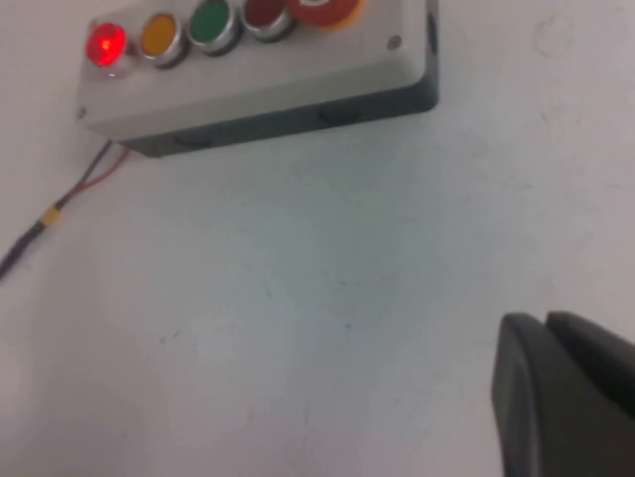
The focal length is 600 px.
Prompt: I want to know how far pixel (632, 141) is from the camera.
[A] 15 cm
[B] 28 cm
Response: B

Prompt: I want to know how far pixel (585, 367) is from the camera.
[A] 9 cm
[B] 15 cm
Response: A

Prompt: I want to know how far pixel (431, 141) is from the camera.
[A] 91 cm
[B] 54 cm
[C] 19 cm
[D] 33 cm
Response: D

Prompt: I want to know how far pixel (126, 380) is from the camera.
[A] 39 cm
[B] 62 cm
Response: A

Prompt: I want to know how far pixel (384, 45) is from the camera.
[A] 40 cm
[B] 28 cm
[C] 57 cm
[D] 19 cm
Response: B

